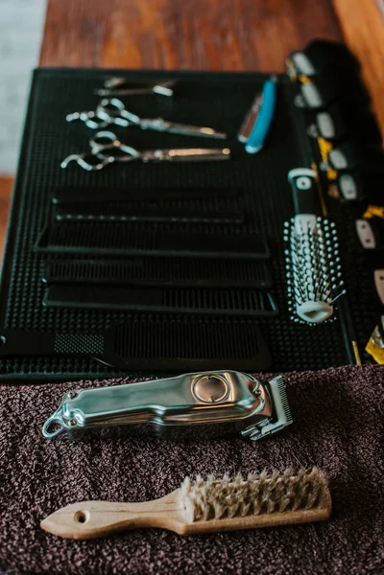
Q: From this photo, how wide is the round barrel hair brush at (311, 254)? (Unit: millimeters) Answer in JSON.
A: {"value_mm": 45}
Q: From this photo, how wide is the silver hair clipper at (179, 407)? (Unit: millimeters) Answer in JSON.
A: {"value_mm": 43}
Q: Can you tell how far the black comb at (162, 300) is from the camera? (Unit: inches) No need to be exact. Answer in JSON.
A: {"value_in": 27}
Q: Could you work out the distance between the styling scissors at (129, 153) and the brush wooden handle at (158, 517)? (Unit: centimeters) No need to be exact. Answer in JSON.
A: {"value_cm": 39}
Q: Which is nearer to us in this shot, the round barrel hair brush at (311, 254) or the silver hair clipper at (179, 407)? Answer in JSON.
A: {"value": "silver hair clipper"}
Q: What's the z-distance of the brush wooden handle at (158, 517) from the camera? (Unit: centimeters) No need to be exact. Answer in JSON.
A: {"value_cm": 55}
